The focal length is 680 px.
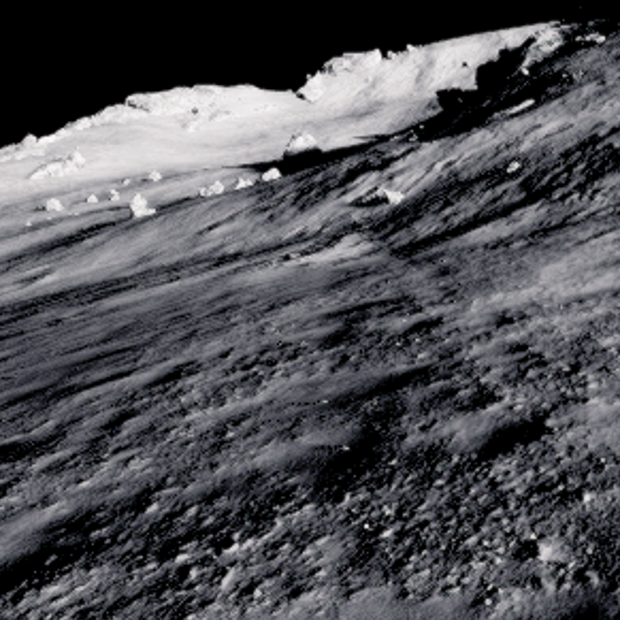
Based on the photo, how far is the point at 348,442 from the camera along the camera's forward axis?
544 centimetres

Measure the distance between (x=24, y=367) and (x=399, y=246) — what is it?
1104cm

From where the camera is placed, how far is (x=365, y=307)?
35.0 feet

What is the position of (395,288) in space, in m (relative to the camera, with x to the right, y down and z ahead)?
(1.48, -0.43, 11.87)

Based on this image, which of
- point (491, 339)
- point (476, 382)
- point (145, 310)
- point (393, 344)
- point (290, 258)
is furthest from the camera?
point (290, 258)

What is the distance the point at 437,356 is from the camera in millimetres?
7330

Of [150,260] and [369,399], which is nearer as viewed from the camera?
[369,399]

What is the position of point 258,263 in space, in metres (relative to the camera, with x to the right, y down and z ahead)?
(-1.51, -1.48, 20.15)

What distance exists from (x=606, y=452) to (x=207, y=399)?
166 inches

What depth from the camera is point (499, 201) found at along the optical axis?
19969 millimetres

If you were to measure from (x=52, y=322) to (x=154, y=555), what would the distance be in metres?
13.2

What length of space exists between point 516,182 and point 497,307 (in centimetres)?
1341

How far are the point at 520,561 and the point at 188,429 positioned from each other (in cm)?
382

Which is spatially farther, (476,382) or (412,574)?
(476,382)

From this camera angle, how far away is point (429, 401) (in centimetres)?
597

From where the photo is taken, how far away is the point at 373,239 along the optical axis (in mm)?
21230

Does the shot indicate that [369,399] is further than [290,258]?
No

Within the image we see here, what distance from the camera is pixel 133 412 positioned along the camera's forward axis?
7.42m

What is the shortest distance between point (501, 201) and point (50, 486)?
16.7 meters

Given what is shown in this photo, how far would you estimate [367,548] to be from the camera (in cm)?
383

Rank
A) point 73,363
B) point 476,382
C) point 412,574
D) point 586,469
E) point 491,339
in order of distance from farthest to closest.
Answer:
point 73,363, point 491,339, point 476,382, point 586,469, point 412,574

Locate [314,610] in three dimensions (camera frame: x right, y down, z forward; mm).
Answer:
(21, 1356, 3395)

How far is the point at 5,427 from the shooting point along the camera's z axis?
7.94 metres
